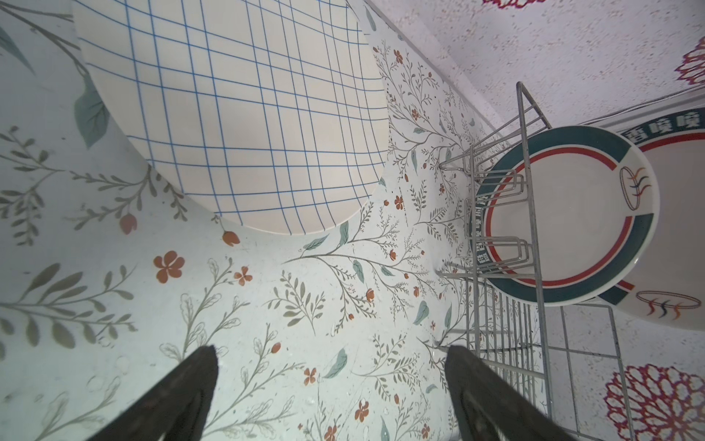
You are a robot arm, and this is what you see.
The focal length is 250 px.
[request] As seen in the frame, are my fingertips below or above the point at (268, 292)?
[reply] The fingertips appear below the point at (268, 292) in the frame.
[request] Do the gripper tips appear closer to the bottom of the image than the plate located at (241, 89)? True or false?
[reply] True.
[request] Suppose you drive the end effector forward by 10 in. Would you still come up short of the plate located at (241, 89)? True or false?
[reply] False.
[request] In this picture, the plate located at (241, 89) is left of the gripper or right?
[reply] Left, no doubt.
